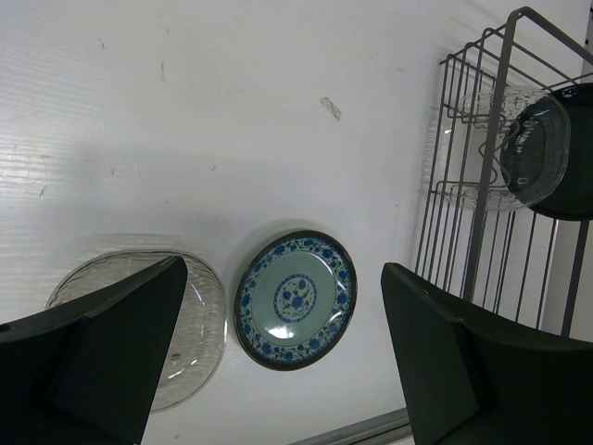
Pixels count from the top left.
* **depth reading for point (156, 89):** 30.0 cm
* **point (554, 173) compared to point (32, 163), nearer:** point (32, 163)
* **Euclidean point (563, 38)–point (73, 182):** 52.6 cm
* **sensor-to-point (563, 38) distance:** 41.1 cm
